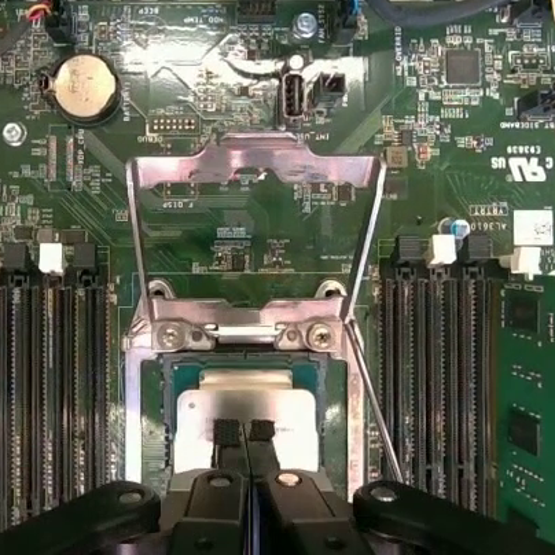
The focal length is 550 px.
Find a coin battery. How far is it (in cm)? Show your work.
Position in the image: (83, 85)
Endpoints: (59, 62), (112, 114)
Size in pixels = sqrt((112 - 59)^2 + (114 - 62)^2) = 74 px
True size ≈ 2.3 cm
Distance = focal length * true size / size in pixels = 550 * 2.3 / 74 = 17.1 cm
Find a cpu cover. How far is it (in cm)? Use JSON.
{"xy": [256, 158], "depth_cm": 12.5}
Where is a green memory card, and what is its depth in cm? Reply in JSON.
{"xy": [539, 403], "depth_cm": 15.0}
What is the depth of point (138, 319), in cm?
17.2
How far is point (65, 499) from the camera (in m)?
0.170
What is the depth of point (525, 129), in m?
0.177
